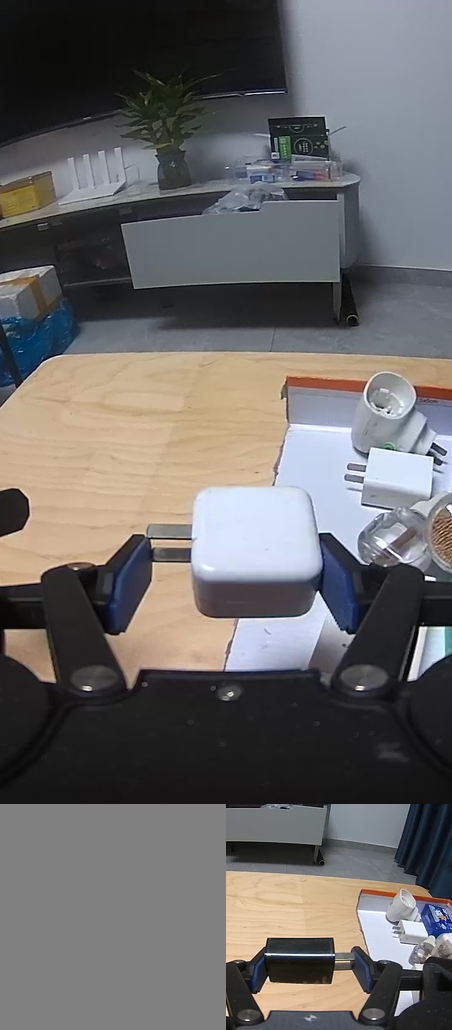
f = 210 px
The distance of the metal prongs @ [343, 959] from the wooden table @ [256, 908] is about 0.30 meters.
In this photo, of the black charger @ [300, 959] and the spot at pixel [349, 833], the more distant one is the spot at pixel [349, 833].
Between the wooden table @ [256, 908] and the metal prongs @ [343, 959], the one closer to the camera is the metal prongs.
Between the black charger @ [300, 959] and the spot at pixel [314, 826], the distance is 1.17 meters.
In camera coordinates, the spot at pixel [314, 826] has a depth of 1.15 meters.
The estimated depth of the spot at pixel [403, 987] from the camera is 0.10 meters.
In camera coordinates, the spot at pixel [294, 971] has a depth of 0.13 meters.
